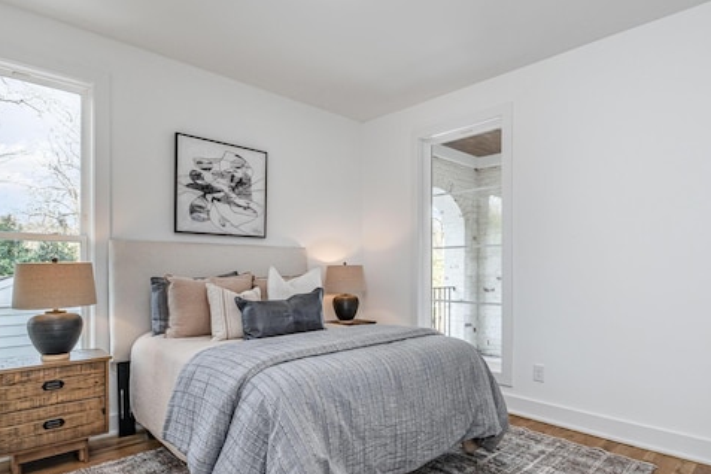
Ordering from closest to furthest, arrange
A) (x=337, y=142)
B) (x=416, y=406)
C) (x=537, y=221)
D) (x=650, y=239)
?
(x=416, y=406) → (x=650, y=239) → (x=537, y=221) → (x=337, y=142)

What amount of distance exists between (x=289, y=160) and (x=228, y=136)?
605 millimetres

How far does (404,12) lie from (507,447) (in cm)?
269

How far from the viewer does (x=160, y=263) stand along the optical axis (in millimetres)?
3186

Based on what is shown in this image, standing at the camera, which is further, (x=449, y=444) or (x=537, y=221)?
(x=537, y=221)

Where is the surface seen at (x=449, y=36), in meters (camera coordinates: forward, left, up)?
(2.97, -0.62, 1.31)

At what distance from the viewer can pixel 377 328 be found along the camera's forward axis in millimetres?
2715

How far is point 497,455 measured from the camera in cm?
247

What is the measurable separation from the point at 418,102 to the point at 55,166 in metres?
2.86

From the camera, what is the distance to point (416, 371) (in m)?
2.14

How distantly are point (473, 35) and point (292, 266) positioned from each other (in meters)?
2.29

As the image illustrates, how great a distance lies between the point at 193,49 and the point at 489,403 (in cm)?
305

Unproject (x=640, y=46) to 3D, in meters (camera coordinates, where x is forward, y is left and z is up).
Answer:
(2.78, -1.80, 1.19)

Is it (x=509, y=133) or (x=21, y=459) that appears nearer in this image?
(x=21, y=459)

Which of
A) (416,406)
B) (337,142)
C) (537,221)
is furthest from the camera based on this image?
(337,142)

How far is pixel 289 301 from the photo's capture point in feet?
9.16

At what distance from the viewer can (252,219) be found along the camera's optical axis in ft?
12.4

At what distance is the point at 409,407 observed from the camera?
79.9 inches

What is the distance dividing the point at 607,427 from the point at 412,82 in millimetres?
2928

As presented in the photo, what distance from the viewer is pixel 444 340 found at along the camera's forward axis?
2.47m

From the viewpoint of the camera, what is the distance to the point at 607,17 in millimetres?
2698

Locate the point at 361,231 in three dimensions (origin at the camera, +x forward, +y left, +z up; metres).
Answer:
(4.64, -0.07, 0.05)
